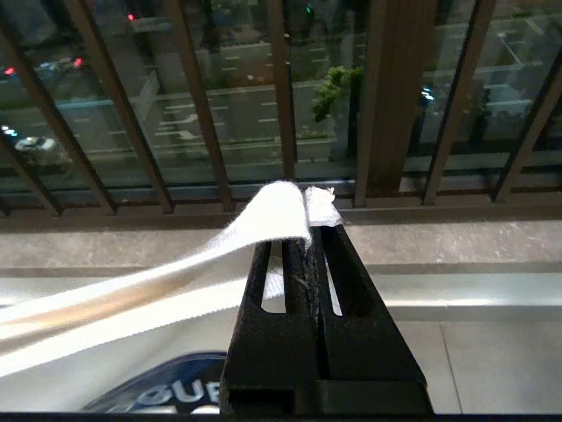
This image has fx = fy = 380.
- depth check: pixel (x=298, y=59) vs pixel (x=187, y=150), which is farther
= pixel (x=187, y=150)
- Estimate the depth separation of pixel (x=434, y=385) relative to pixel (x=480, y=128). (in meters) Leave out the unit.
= 0.198
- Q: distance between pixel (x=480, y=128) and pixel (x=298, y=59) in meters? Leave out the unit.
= 0.320
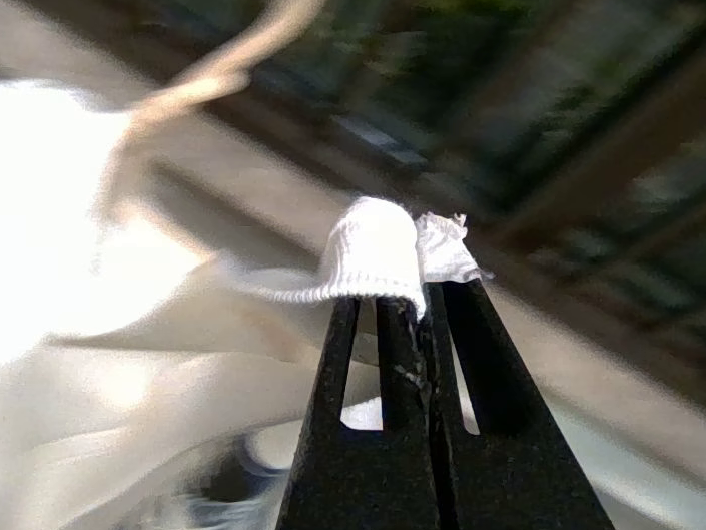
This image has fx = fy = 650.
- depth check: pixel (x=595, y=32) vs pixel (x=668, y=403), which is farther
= pixel (x=668, y=403)
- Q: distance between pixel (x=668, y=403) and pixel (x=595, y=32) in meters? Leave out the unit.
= 0.570
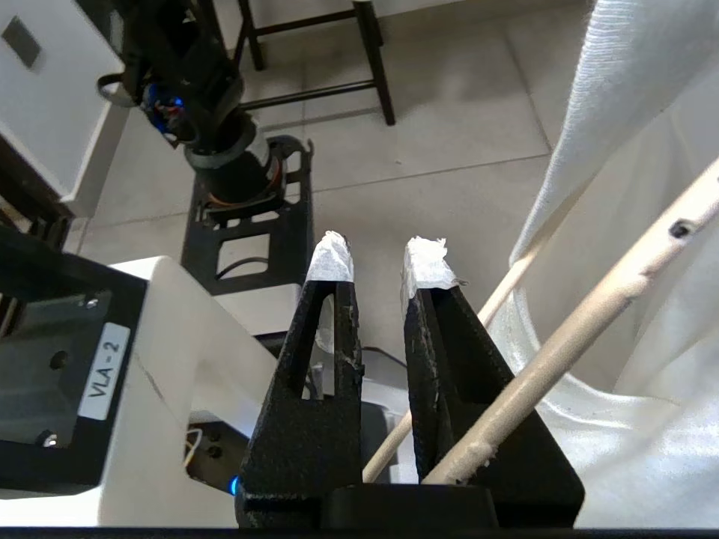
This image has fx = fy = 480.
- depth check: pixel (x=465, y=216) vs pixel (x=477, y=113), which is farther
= pixel (x=477, y=113)
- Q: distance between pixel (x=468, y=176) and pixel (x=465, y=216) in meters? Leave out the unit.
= 0.114
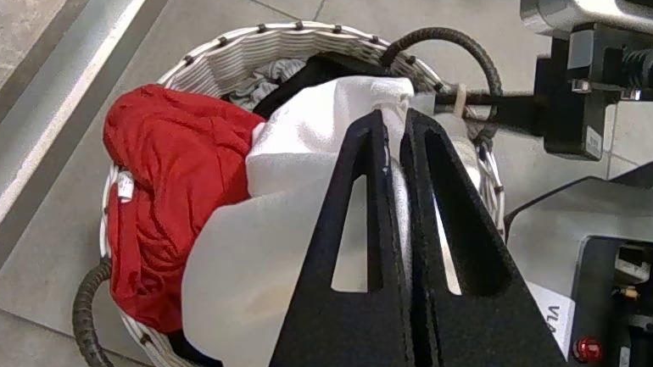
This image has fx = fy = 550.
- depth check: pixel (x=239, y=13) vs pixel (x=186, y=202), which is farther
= pixel (x=239, y=13)
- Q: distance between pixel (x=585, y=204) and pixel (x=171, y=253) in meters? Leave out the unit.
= 0.495
